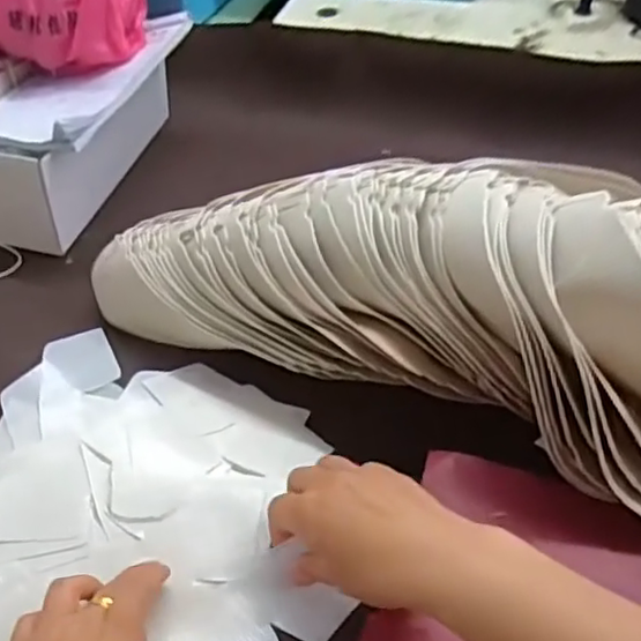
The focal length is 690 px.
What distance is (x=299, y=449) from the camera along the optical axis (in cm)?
48.2

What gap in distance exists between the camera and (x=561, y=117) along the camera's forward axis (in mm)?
769

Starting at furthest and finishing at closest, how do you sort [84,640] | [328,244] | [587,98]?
[587,98], [328,244], [84,640]

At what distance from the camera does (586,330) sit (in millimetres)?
442

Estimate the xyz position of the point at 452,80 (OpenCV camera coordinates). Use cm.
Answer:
(11.2, -21.5, 77.5)

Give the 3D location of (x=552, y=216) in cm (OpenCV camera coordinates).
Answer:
(12.5, -5.1, 46.0)

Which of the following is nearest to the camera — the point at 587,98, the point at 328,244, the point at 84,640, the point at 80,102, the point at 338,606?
the point at 84,640

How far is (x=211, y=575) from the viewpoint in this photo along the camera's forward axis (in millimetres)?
401

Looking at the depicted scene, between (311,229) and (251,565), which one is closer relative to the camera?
(251,565)

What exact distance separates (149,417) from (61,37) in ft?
1.176

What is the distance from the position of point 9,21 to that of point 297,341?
38.8 centimetres

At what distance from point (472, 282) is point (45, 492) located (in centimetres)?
29.9

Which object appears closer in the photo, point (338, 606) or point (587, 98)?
point (338, 606)

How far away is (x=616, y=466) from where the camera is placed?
1.358 feet

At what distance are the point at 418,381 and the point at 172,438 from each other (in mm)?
168

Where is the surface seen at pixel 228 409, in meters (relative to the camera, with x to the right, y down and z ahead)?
(-0.067, 0.065, 0.496)

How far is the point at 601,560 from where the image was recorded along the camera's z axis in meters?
0.426

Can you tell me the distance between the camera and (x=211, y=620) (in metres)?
0.378

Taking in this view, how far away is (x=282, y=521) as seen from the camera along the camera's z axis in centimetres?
38.4

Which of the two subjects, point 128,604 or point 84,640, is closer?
point 84,640

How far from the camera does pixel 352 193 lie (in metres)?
0.490

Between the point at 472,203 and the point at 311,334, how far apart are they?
4.78 inches

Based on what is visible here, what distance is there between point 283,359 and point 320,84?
1.306 ft
